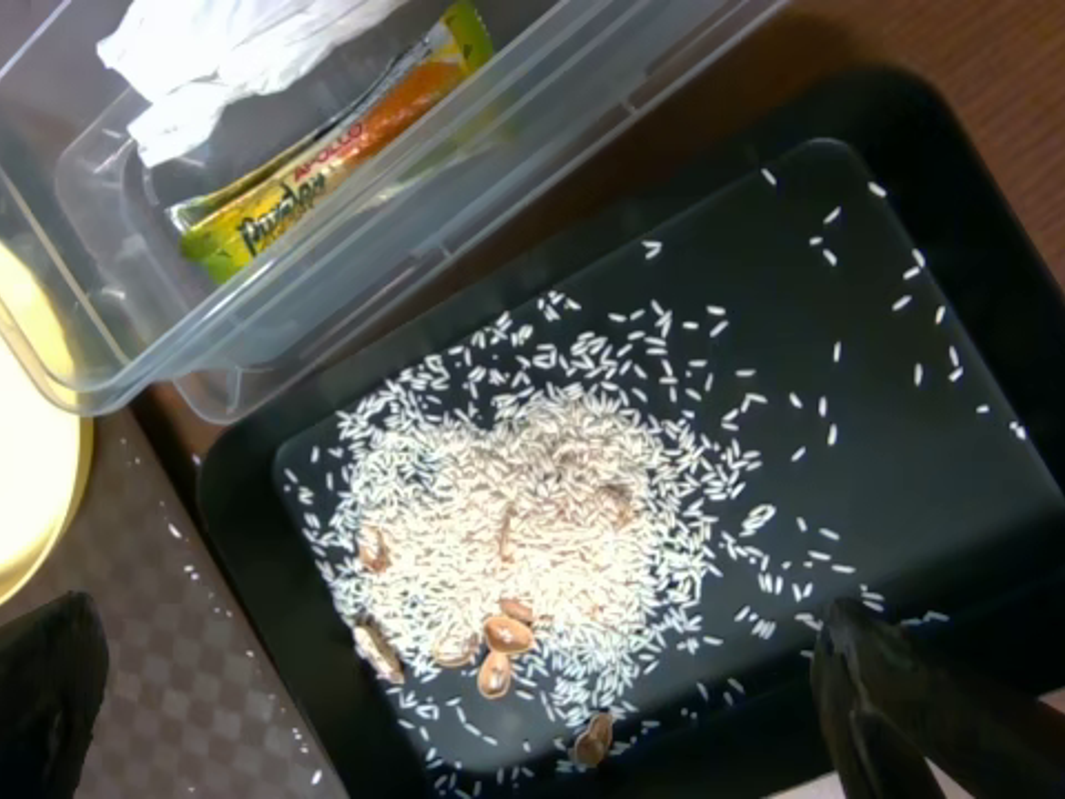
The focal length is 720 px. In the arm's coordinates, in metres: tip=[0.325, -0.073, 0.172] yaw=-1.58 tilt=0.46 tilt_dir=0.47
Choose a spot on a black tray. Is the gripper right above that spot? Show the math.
Black tray: pixel (1041, 580)
Where the gripper would land: (560, 480)
Gap right in the picture ~ 0.156 m
Gap up in the picture ~ -0.028 m
Picture right, in the arm's axes = (cos(yaw), sin(yaw)) = (cos(-1.58), sin(-1.58)) = (-0.009, -1.000)
Picture up, in the arm's axes = (-sin(yaw), cos(yaw)) = (1.000, -0.009)
Move = gap right * picture right + gap up * picture up = 0.156 * (-0.009, -1.000) + (-0.028) * (1.000, -0.009) = (-0.029, -0.156) m
Target = tip + move = (0.325, -0.073) + (-0.029, -0.156) = (0.296, -0.229) m
Distance to move = sqrt((-0.029)**2 + (-0.156)**2) = 0.159 m
Lined up (within 0.02 m)? 0.159 >= 0.02, so no
